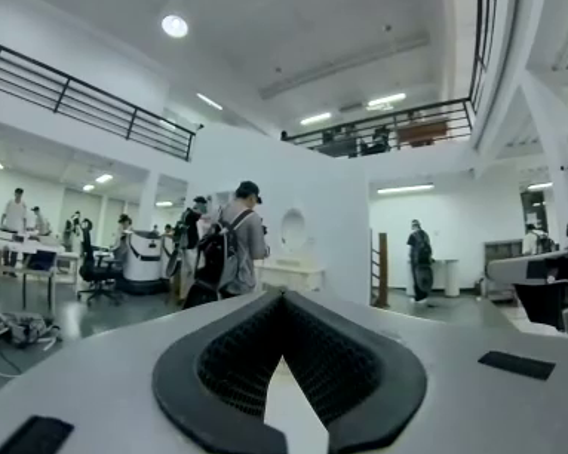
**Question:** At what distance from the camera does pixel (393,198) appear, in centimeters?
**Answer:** 447.2 cm

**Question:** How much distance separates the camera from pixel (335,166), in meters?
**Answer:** 2.963 m

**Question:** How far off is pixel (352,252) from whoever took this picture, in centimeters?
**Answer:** 274.9 cm

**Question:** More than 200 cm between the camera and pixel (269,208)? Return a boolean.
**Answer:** true

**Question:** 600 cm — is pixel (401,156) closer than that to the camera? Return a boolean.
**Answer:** true

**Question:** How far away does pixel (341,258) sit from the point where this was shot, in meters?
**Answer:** 2.793 m

